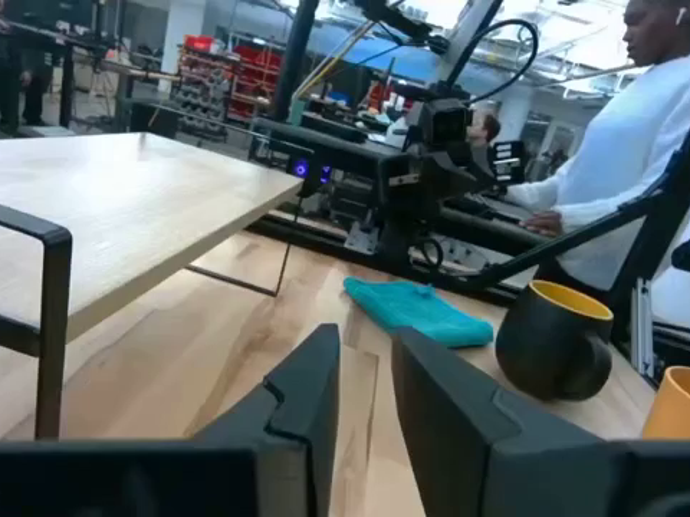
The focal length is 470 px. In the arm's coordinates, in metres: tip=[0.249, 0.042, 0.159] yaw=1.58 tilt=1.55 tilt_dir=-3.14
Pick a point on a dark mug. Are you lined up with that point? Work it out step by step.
Dark mug: pixel (554, 336)
Where the gripper would land if it went straight down: below the image
Gap right in the image ≈ 0.263 m
Gap up in the image ≈ 0.321 m
Image right, in the arm's axes = (cos(yaw), sin(yaw)) = (cos(1.58), sin(1.58)) = (-0.009, 1.000)
Image up, in the arm's axes = (-sin(yaw), cos(yaw)) = (-1.000, -0.009)
Move = gap right × image right + gap up × image up = 0.263 × (-0.009, 1.000) + 0.321 × (-1.000, -0.009) = (-0.323, 0.260) m
Goal = tip + move = (0.249, 0.042) + (-0.323, 0.260) = (-0.074, 0.302) m
Length of the move = √((-0.323)² + 0.260²) = 0.415 m
Lined up (within 0.02 m)? 0.415 ≥ 0.02, so no
